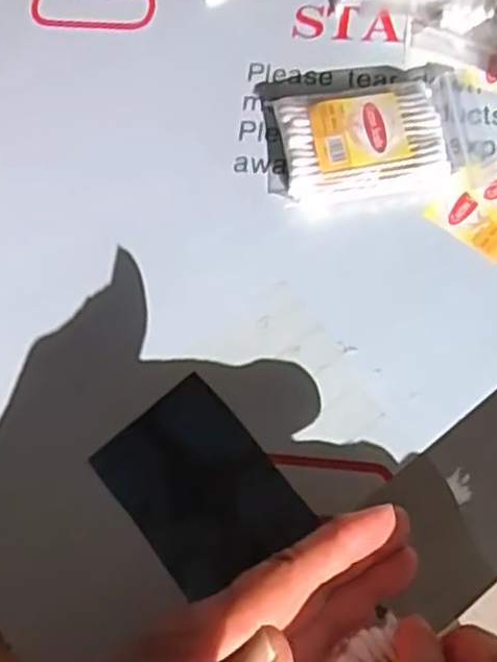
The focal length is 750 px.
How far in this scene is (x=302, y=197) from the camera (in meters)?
0.35

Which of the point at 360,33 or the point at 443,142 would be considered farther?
the point at 360,33

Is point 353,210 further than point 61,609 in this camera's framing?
Yes

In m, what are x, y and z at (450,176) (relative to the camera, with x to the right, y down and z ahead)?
(0.097, -0.074, 0.351)

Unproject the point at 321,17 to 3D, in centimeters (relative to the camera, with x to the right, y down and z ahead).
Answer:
(3.9, -16.9, 39.7)

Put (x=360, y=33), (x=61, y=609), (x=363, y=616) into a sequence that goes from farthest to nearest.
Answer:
(x=360, y=33) > (x=61, y=609) > (x=363, y=616)

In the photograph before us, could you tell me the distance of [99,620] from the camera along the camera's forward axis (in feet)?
1.00

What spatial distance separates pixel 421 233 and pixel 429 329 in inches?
1.95

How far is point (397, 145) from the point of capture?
13.69 inches

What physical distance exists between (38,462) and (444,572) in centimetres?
17.6

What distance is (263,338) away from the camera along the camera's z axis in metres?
0.34

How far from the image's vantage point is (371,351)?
0.33 m

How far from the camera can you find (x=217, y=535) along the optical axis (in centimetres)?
31.8

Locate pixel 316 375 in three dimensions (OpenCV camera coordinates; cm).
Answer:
(3.0, 2.0, 33.1)

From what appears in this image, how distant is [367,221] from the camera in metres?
0.36

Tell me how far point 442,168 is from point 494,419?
0.12 meters

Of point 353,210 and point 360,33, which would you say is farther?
point 360,33

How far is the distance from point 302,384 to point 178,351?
58 mm

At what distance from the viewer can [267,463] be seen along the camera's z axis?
32.2 centimetres

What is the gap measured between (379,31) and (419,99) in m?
0.06

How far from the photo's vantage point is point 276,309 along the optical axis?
0.34 meters

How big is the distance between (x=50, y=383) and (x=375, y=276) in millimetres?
155

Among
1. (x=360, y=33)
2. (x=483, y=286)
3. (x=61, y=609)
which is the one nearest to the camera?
(x=61, y=609)
